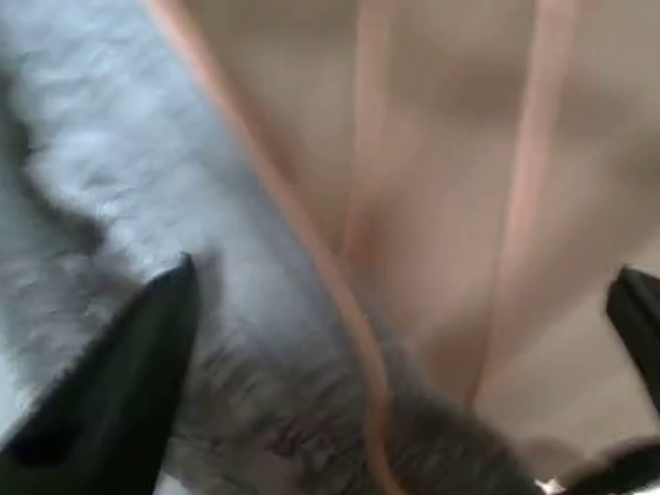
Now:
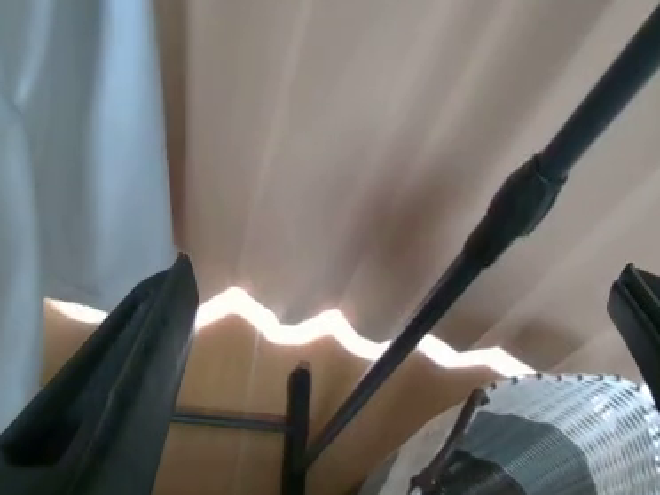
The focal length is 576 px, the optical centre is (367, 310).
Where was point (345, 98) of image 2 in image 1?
[402, 274]
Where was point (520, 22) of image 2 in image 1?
[576, 226]
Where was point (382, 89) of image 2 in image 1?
[438, 268]
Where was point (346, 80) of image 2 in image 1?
[407, 261]
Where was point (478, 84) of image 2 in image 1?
[527, 267]
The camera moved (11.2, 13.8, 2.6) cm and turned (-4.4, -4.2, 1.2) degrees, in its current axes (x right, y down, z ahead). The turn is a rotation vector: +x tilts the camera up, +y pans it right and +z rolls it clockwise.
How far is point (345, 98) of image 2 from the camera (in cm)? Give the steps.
Same point in image 1: (402, 274)
Lens distortion: small
Without the rotation = (402, 274) rotated by (4.4, 4.2, -1.2) degrees = (444, 228)
Disparity in y = 228 − 98 = 130 px
Pixels from centre = 228 − 310 = -82 px
Depth = (focal length × move down − pixels from centre × move ahead) / disparity = (576 × 13.8 − (-82) × 2.6) / 130 = (7948.8 − (-213.2)) / 130 = 8162 / 130 = 62.8 cm
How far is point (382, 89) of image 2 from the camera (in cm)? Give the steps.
Same point in image 1: (438, 268)
Lens distortion: small
Without the rotation = (438, 268) rotated by (4.4, 4.2, -1.2) degrees = (481, 220)
Disparity in y = 220 − 89 = 131 px
Pixels from centre = 220 − 310 = -90 px
Depth = (focal length × move down − pixels from centre × move ahead) / disparity = (576 × 13.8 − (-90) × 2.6) / 131 = (7948.8 − (-234)) / 131 = 8182.8 / 131 = 62.5 cm
